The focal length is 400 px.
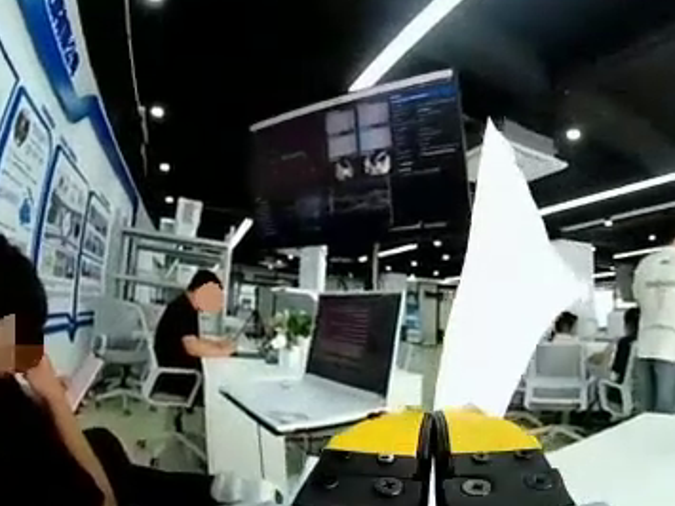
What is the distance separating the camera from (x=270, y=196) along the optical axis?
1058 millimetres

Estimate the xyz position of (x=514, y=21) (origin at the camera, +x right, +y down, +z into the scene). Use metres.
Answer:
(1.104, -1.549, 2.149)

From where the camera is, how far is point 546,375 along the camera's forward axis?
8.902ft

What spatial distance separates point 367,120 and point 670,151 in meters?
3.960

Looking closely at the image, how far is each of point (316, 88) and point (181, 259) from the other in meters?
3.231

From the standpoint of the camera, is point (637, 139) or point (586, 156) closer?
point (637, 139)

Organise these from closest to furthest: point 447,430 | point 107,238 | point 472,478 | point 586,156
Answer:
1. point 472,478
2. point 447,430
3. point 586,156
4. point 107,238

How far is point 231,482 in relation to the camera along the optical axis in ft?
1.264

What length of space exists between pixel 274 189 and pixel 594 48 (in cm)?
256.5

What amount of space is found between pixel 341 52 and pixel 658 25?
2346 millimetres

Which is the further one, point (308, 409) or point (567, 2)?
point (567, 2)

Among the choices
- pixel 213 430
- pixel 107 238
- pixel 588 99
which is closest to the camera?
pixel 213 430

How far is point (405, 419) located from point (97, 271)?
14.052 feet

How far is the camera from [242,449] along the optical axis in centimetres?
175.8

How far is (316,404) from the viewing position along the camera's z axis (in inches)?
30.95

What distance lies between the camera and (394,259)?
5.645 meters

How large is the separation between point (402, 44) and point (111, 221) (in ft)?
11.606

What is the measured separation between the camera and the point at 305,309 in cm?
354.8

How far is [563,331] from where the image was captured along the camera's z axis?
9.500ft

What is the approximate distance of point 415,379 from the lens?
6.986 feet

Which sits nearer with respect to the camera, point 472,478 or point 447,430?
point 472,478

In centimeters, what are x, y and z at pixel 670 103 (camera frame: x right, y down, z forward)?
(275.4, -127.6, 234.6)

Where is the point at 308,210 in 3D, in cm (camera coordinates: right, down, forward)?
(-7.2, -10.4, 98.5)
